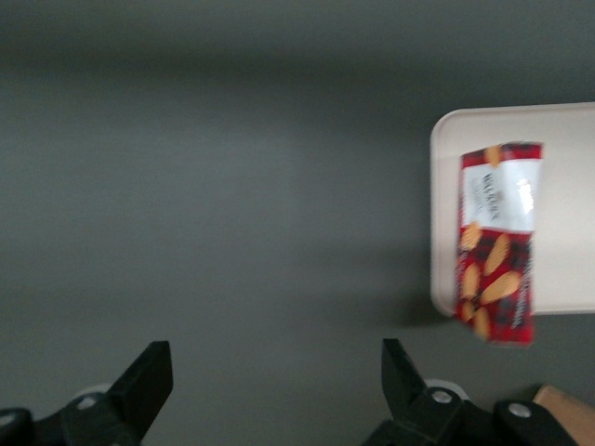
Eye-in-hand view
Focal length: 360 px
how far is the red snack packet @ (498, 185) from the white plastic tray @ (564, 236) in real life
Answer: approx. 17.1 cm
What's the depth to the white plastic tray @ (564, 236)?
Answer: approx. 44.6 cm
